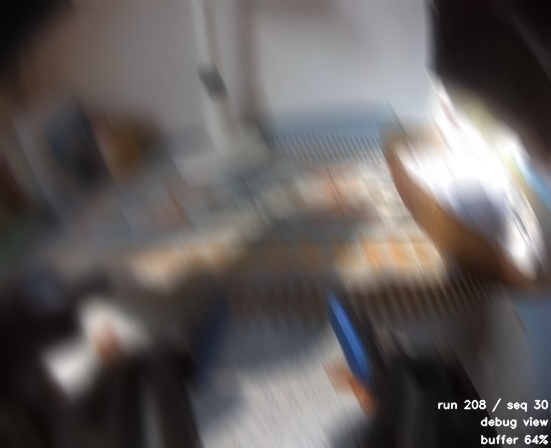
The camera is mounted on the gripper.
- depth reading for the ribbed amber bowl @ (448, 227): 10 centimetres
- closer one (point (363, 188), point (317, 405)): point (317, 405)
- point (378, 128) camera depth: 33 centimetres
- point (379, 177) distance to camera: 25 centimetres
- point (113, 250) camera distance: 20 centimetres
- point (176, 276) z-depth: 17 centimetres
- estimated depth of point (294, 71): 30 centimetres
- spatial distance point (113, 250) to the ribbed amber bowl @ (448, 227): 32 centimetres
